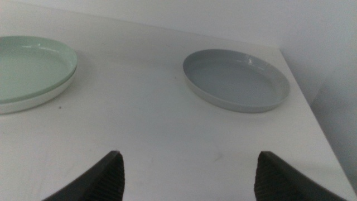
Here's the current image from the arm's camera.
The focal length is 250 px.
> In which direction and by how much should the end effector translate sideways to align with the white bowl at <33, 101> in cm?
left 19.3 cm
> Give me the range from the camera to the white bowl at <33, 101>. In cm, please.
32.7 cm
